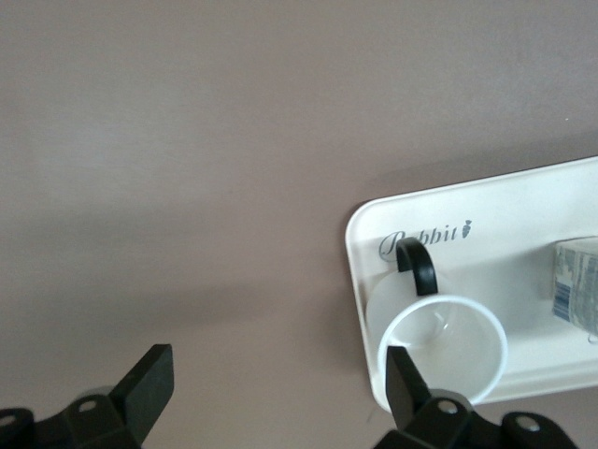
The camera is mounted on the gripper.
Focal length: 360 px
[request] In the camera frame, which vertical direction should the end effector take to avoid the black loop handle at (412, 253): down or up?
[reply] down
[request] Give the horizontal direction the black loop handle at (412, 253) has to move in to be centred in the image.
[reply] left
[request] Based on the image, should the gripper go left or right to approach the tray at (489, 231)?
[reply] right
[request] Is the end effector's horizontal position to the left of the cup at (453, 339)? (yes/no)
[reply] yes
